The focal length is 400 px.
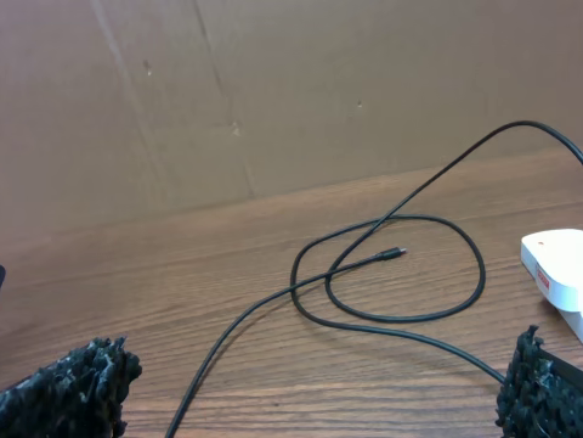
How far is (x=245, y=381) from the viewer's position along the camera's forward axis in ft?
1.05

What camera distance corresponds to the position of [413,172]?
0.59 meters

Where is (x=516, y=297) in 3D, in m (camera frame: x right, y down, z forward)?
(0.191, 0.066, 0.320)

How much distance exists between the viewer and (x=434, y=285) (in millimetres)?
360

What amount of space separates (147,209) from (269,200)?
220 millimetres

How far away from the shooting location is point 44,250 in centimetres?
68.0

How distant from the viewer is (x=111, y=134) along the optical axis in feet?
2.10

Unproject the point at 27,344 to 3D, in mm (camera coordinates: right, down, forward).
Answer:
(-286, 137, 447)

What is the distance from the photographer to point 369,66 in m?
0.54

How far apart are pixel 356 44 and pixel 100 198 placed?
0.49m

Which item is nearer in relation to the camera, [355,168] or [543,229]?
[543,229]

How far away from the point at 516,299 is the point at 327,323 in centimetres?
16.3

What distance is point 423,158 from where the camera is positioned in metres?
0.59

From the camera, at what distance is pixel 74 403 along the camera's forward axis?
7.8 cm

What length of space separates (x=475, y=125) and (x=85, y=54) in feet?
1.89

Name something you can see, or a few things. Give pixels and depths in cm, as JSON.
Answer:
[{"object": "charger", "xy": [396, 254], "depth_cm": 41.5}]

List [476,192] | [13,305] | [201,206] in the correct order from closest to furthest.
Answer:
[476,192] → [13,305] → [201,206]

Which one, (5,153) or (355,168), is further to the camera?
(5,153)
